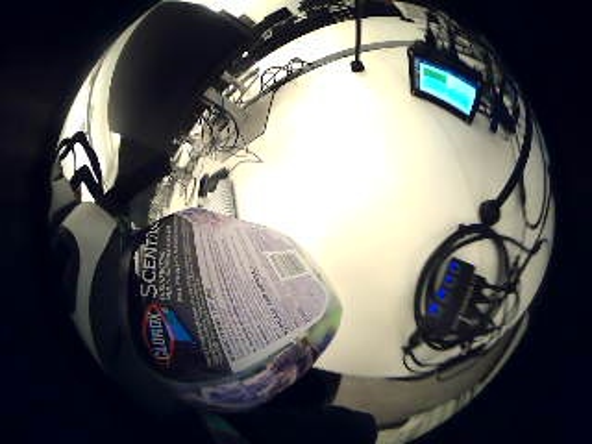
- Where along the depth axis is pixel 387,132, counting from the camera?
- 7.4 in
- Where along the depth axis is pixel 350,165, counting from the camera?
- 8.4 in
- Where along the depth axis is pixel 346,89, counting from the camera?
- 9.5 in
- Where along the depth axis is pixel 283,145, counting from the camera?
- 11.9 in
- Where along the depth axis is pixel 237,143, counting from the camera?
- 16.1 in
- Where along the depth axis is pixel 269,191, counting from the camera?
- 11.7 in
